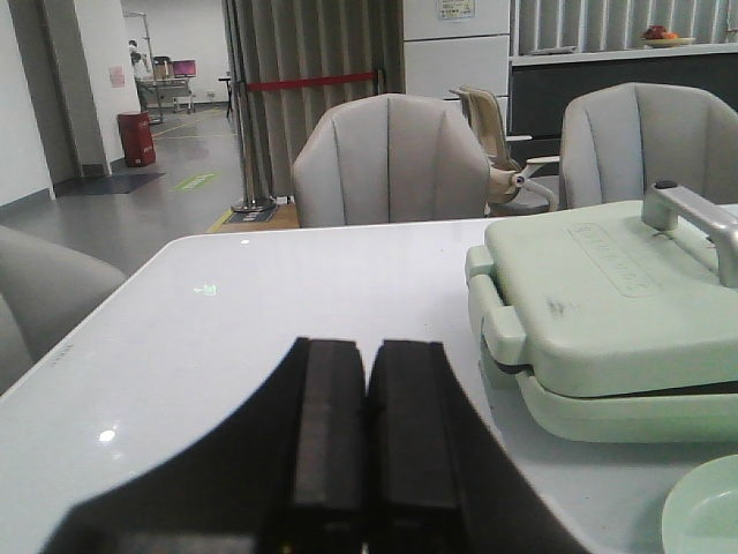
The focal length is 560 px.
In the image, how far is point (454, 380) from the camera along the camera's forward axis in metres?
0.100

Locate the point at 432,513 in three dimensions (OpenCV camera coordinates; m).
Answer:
(0.008, 0.032, 0.070)

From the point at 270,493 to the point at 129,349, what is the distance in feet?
1.866

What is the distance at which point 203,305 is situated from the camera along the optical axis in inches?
26.55

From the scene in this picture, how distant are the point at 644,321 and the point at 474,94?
66.79 inches

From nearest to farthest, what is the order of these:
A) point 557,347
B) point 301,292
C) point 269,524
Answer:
point 269,524 → point 557,347 → point 301,292

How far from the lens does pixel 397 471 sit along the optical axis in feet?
0.247

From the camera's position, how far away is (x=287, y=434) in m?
0.080

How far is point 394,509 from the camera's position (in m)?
0.070

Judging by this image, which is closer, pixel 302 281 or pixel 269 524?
pixel 269 524

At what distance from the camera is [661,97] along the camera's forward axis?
1.316 meters

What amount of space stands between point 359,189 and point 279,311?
2.711ft

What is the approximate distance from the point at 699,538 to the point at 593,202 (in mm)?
1042

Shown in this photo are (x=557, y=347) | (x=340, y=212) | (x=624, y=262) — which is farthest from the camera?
(x=340, y=212)

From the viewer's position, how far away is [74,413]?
478mm

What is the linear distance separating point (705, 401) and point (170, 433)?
0.375 m

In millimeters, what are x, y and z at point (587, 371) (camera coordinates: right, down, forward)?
(131, 72, 341)

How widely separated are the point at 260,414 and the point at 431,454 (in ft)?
0.085

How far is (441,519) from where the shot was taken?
0.228ft

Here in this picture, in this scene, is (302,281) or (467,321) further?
(302,281)

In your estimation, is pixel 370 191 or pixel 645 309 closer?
pixel 645 309

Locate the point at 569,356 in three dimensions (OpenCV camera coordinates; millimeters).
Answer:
(121, 63, 344)

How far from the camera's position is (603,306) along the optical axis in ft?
1.250
